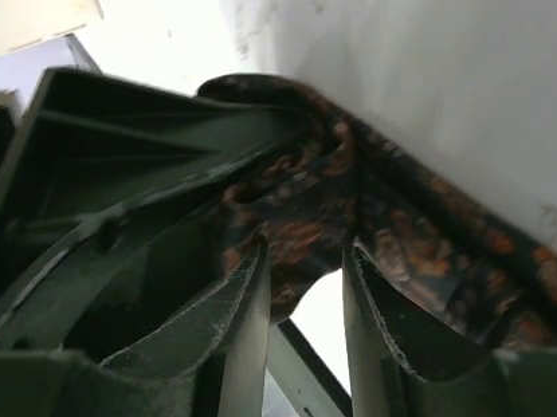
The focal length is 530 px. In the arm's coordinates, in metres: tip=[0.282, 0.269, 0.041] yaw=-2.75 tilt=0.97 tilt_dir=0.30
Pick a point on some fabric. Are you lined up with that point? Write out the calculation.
Fabric: pixel (346, 185)
Spot straight below the gripper: (376, 217)
Offset right in the image ~ -0.010 m
Offset up in the image ~ 0.008 m
Image right, in the arm's axes = (cos(yaw), sin(yaw)) = (cos(-2.75), sin(-2.75)) = (-0.924, -0.382)
Image up, in the arm's axes = (-sin(yaw), cos(yaw)) = (0.382, -0.924)
Move = offset right * image right + offset up * image up = -0.010 * (-0.924, -0.382) + 0.008 * (0.382, -0.924) = (0.012, -0.004) m
Goal = tip + move = (0.282, 0.269) + (0.012, -0.004) = (0.294, 0.265) m
Length of the move = sqrt(0.012**2 + (-0.004)**2) = 0.013 m
Lined up (within 0.02 m)? 0.013 < 0.02, so yes
